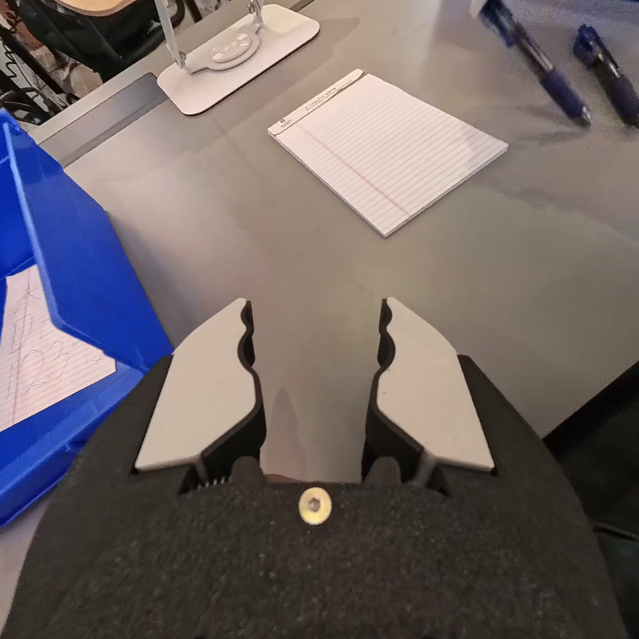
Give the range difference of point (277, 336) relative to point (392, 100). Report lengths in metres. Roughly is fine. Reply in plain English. Approximately -0.07 metres.
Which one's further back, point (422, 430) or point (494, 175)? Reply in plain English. Point (494, 175) sits farther back.
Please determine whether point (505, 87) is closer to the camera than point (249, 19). Yes.
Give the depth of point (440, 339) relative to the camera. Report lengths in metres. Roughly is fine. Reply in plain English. About 0.10 metres.
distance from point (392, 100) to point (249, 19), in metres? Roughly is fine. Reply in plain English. Close to 0.35 metres.
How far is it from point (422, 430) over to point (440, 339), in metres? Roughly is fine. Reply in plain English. Roughly 0.04 metres in a straight line.
